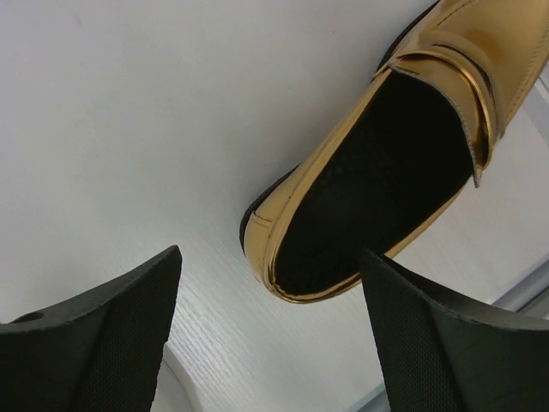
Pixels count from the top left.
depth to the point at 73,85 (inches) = 9
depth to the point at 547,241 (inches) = 10
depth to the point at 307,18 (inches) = 9
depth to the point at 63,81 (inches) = 9
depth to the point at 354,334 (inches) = 10
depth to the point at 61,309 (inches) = 3
